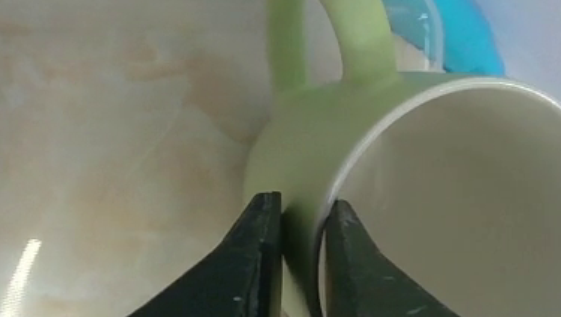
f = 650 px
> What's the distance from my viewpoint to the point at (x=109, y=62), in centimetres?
19.8 centimeters.
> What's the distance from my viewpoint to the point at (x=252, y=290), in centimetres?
9.2 centimeters.
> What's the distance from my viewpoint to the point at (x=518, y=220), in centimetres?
18.0 centimeters.
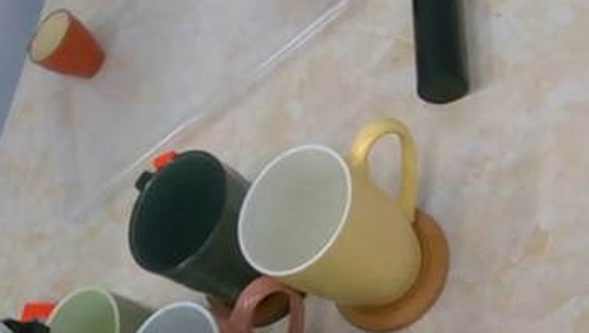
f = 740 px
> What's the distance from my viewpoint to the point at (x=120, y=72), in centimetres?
82.4 centimeters.
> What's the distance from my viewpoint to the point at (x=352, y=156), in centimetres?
42.8 centimeters.
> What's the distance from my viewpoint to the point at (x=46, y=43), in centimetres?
83.2 centimeters.
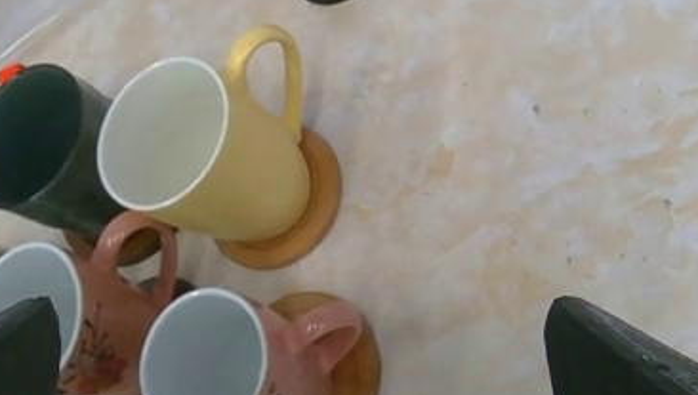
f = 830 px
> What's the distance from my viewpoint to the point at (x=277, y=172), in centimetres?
43.2 centimeters.
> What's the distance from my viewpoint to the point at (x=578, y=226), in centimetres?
40.9 centimeters.
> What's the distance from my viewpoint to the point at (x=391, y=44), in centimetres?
49.1 centimeters.
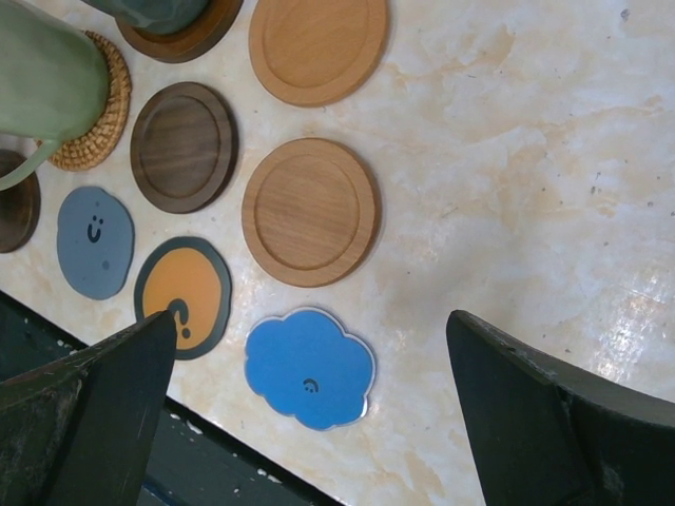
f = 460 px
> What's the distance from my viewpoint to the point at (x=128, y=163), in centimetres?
33.4 centimeters.
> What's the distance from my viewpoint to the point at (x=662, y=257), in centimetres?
21.7 centimeters.
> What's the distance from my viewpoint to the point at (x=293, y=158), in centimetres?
27.9 centimeters.
